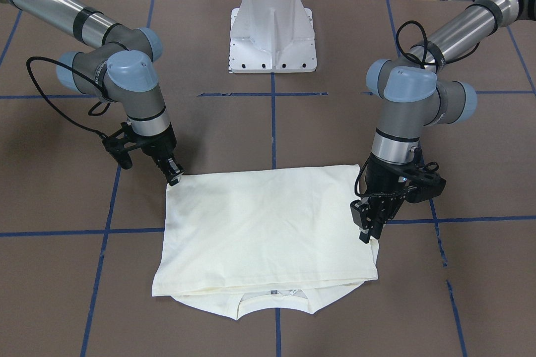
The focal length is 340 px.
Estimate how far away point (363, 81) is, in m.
1.03
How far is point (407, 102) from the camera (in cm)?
53.8
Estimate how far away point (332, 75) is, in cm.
103.9
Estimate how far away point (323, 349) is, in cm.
72.5
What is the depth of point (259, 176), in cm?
86.9
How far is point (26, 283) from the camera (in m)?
0.76
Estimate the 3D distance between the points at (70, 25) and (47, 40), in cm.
45.9
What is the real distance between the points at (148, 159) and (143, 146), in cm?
19.0
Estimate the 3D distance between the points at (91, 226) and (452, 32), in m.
0.92
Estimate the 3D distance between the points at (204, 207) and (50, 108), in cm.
52.8
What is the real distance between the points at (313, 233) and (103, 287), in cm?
48.4
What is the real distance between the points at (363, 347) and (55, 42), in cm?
121.4
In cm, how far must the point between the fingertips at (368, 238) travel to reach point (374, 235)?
1.4
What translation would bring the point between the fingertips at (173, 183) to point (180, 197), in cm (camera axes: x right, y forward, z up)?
2.4, -1.8, -3.5
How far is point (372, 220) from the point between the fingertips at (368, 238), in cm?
6.0
